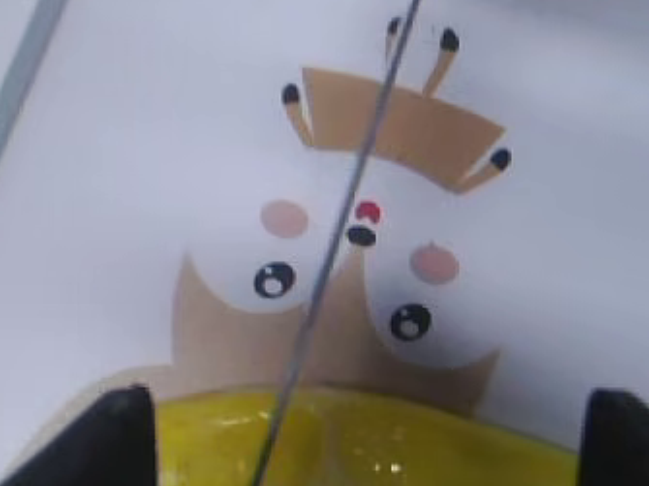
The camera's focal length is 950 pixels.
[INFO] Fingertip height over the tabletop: 13 cm
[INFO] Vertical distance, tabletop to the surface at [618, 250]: 0 cm
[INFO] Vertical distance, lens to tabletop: 25 cm
